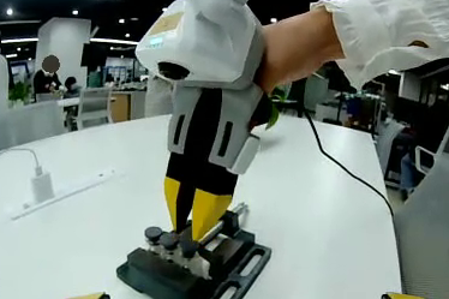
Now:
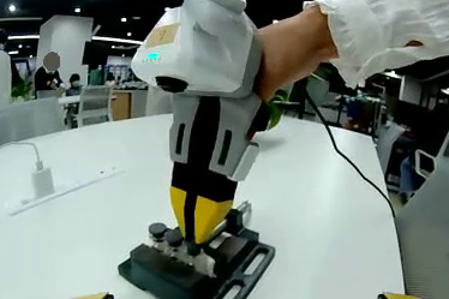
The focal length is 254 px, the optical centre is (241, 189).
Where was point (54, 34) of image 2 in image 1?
[53, 36]
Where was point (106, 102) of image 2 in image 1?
[105, 104]
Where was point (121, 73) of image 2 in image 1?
[120, 74]
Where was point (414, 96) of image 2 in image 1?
[414, 92]
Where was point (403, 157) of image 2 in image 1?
[403, 154]
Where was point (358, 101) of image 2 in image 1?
[357, 98]
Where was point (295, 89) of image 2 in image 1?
[294, 88]
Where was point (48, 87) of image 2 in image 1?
[47, 89]
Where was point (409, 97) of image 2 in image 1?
[409, 94]
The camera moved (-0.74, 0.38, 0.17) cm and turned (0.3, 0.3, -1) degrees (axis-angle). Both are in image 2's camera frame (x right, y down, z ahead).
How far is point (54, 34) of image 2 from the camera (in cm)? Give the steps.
In image 1: (53, 36)
Lens distortion: too large to triangulate
Estimated depth ≈ 382.4 cm
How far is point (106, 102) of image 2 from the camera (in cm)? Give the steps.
In image 1: (105, 104)
Lens distortion: too large to triangulate
Estimated depth ≈ 299.2 cm
